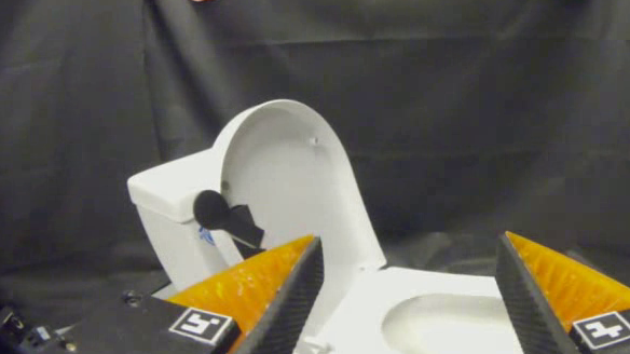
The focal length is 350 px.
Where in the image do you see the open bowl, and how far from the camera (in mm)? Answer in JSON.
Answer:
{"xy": [443, 328], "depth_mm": 603}

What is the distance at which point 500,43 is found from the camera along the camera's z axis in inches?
31.20

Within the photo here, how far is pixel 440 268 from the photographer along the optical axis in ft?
4.174

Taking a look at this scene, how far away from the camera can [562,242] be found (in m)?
0.970

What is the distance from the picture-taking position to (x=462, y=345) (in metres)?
0.561

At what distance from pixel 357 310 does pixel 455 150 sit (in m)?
0.674

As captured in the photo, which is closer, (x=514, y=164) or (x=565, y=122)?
(x=565, y=122)

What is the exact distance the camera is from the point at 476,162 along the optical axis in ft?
3.302

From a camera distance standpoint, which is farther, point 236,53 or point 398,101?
point 236,53

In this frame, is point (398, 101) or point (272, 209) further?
point (398, 101)

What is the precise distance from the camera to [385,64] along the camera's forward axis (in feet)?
3.196

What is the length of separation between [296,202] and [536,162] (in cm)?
77.1

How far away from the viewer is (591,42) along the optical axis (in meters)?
0.647

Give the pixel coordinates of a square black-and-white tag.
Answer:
(202, 324)

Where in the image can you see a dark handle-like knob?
[218, 212]

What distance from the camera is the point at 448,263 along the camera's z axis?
1250 millimetres

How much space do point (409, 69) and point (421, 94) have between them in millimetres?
94

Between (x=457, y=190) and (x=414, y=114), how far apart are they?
0.327m

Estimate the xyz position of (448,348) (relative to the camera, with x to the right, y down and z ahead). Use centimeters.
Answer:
(21.4, 39.7, 56.3)

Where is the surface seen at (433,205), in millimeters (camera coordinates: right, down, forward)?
(396, 121, 1147)
